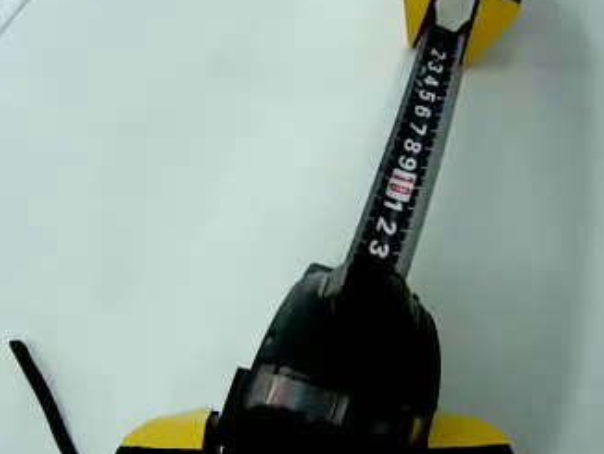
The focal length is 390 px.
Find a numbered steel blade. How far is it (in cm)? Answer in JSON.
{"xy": [393, 219], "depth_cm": 16.5}
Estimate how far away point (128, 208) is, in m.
0.171
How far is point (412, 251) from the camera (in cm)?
16.6
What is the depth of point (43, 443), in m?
0.132
